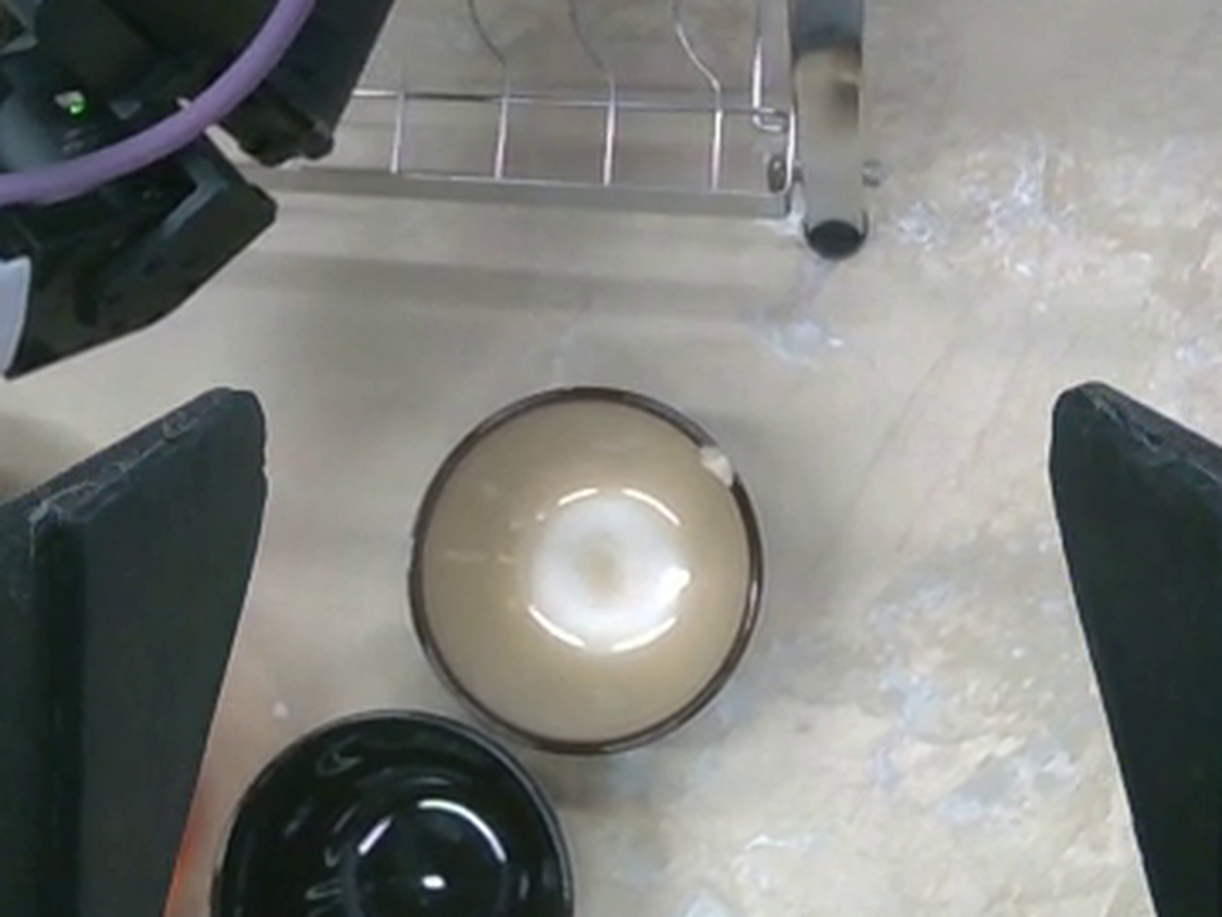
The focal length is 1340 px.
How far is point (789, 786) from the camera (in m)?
0.450
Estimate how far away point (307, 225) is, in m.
0.516
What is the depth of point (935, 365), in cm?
47.7
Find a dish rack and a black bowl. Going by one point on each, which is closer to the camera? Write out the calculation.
Dish rack: at (622, 32), depth ≈ 51.9 cm
Black bowl: at (395, 881), depth ≈ 44.1 cm
Comparison: 44.1 < 51.9
Closer: black bowl
